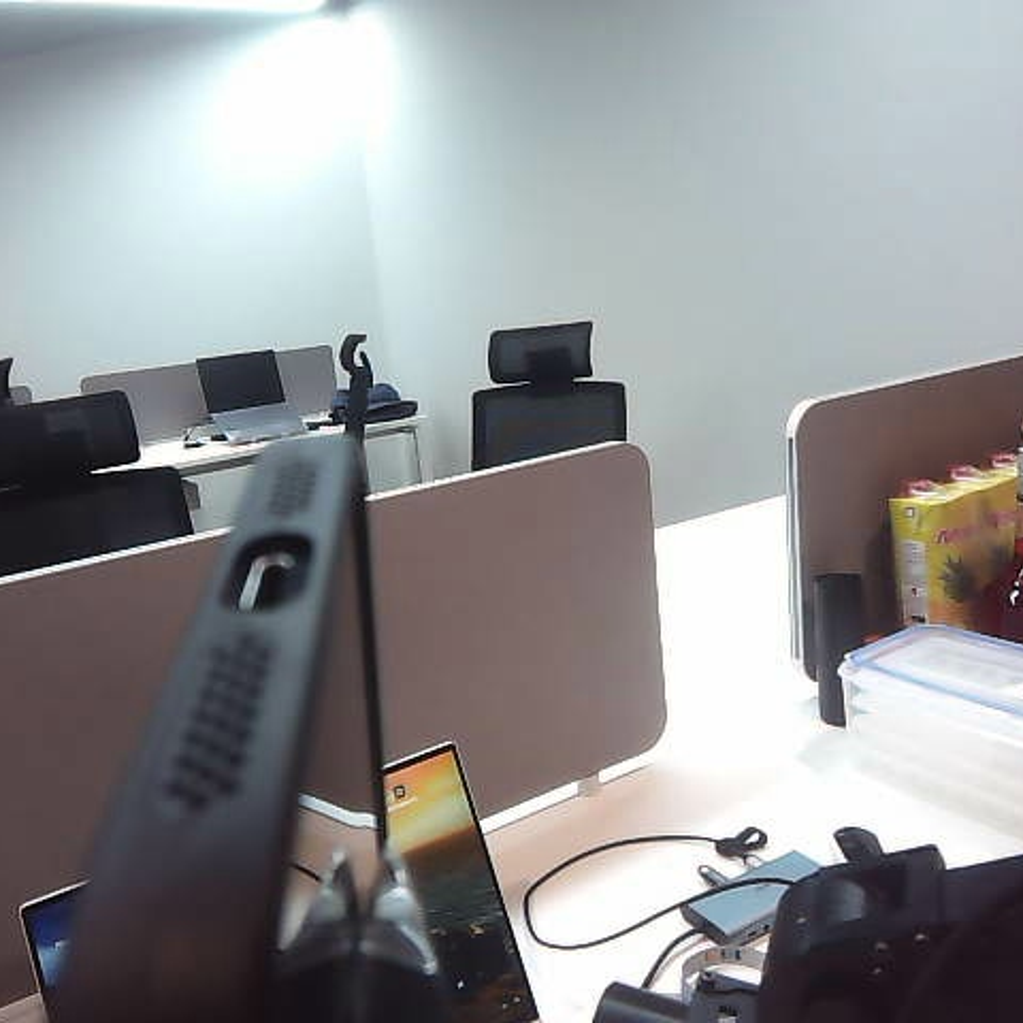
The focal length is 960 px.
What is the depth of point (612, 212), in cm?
338.0
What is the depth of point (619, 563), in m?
0.947
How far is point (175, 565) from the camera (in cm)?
73.7
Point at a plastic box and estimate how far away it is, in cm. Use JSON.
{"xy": [970, 715], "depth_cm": 82.6}
